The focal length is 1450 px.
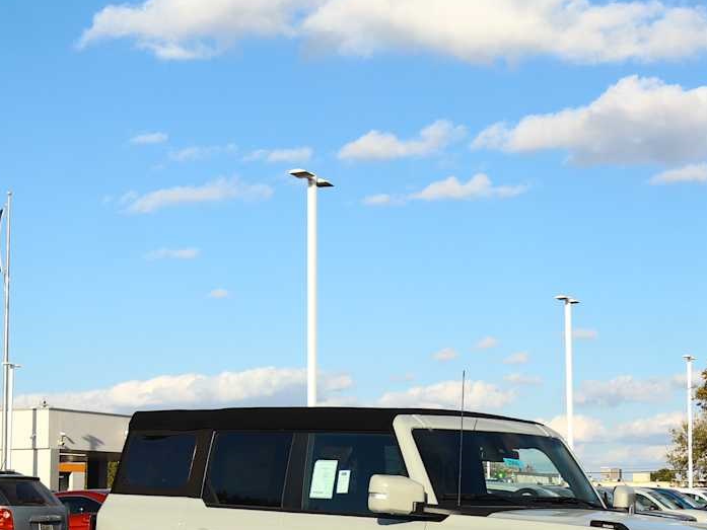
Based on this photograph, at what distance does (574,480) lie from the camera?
8.86m

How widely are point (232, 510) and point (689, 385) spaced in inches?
2310

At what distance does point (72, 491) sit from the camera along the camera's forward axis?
25.7 meters

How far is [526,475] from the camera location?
28.2 feet

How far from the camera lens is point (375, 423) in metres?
8.46

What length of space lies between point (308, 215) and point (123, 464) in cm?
1839

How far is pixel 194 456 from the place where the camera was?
937cm

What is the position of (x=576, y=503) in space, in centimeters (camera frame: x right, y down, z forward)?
(134, 143, 860)

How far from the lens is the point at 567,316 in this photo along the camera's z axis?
5163cm

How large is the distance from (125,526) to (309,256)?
18.5 m

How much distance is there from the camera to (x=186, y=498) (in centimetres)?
928

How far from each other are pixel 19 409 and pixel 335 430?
176 feet

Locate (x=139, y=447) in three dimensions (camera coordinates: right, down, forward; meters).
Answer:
(-1.43, 1.22, 9.73)

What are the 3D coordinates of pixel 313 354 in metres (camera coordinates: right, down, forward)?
(-0.73, 1.67, 27.08)

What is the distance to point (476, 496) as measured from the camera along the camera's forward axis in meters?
8.21

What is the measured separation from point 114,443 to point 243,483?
55534 mm

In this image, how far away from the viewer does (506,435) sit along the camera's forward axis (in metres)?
8.75
